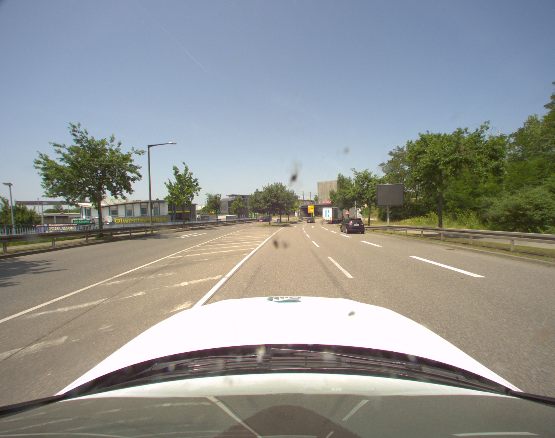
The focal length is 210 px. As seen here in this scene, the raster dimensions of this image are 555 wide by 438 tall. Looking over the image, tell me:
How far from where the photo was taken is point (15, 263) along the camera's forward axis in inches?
297

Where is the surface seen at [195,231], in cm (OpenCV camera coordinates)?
(-1036, 162, 2505)

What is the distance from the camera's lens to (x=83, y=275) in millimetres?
5798

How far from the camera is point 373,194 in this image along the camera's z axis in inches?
908

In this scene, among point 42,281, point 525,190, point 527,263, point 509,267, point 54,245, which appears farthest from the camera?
point 525,190

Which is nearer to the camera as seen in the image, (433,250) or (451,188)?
(433,250)

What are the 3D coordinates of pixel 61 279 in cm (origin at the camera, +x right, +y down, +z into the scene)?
(-575, 159, 542)

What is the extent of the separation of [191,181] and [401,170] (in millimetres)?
32885

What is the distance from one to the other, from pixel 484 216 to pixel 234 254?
64.7 feet

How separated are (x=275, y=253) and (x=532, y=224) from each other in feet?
52.6

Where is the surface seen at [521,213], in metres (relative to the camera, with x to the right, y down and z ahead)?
(15.64, -0.26, 13.52)

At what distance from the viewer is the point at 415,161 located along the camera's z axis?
1378cm

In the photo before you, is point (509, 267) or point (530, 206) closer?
point (509, 267)

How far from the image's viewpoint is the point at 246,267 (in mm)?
6583

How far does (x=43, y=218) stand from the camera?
2550cm

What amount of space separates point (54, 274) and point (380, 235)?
1952 cm

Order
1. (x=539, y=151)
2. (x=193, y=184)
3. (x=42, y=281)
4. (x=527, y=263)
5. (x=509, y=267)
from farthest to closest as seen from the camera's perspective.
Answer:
(x=193, y=184), (x=539, y=151), (x=527, y=263), (x=509, y=267), (x=42, y=281)

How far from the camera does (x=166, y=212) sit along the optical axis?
4333 centimetres

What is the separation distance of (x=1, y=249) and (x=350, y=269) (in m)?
17.0

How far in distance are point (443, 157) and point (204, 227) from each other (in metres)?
30.4

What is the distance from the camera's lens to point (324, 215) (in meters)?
50.8

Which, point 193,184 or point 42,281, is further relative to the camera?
point 193,184

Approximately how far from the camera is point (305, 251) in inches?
380
